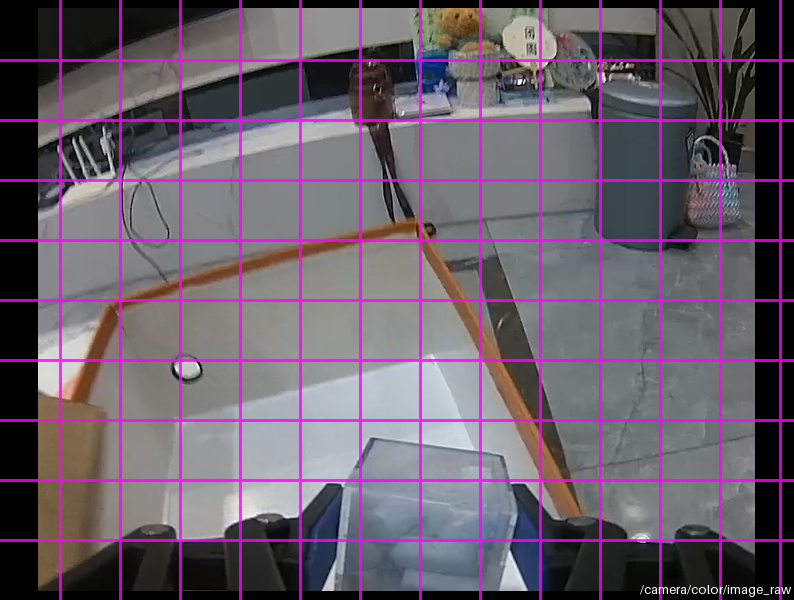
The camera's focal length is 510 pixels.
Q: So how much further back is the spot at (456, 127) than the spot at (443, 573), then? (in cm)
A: Approximately 119.8 cm.
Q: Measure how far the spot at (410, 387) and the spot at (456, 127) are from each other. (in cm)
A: Approximately 107.5 cm.
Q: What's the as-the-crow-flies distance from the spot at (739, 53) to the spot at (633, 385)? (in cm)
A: Approximately 106.2 cm.
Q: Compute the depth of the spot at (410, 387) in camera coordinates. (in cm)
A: Approximately 37.2 cm.
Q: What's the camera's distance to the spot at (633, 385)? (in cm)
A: Approximately 88.3 cm.
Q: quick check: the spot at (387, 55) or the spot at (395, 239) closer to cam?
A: The spot at (395, 239).
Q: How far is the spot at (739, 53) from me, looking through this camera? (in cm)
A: Approximately 113.9 cm.
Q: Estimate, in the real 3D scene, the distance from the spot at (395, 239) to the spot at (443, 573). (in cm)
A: Approximately 24.8 cm.
